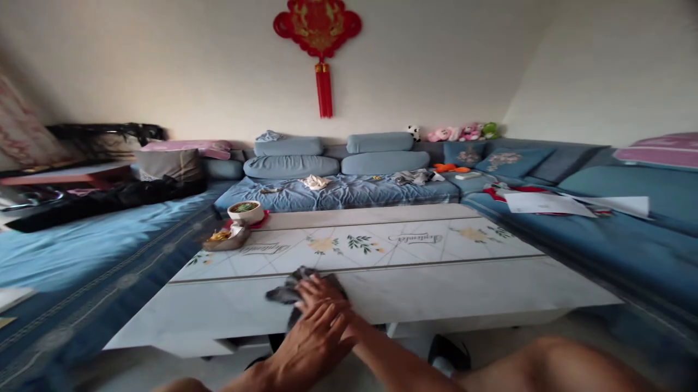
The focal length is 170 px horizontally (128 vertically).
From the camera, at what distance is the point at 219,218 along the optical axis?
48.31 inches

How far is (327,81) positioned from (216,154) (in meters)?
1.275

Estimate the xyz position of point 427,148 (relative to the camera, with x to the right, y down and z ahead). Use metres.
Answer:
(0.926, -0.664, 1.821)

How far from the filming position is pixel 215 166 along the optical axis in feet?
5.070

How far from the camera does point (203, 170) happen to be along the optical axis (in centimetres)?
147.9

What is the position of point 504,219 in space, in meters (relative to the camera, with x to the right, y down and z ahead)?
(0.991, 0.197, 1.028)

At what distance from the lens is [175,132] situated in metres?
1.642

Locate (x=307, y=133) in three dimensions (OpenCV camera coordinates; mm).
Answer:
(-324, -791, 1643)

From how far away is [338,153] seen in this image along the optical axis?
1634mm

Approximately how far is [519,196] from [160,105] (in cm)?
292.1

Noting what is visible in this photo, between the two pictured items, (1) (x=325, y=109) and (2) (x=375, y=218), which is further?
(1) (x=325, y=109)

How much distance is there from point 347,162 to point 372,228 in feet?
3.550

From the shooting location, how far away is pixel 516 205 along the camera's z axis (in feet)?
3.321

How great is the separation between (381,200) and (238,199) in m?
1.028

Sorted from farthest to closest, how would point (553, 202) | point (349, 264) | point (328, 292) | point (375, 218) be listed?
1. point (553, 202)
2. point (375, 218)
3. point (349, 264)
4. point (328, 292)

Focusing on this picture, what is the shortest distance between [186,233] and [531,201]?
2.036m

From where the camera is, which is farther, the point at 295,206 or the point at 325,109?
the point at 325,109

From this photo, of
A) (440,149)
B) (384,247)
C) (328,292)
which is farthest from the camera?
(440,149)

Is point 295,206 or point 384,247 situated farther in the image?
point 295,206

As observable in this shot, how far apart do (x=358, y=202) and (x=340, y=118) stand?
3.700 feet

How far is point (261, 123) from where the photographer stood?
160.6cm

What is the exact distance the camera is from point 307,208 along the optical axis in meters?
1.230

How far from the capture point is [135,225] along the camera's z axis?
910 mm
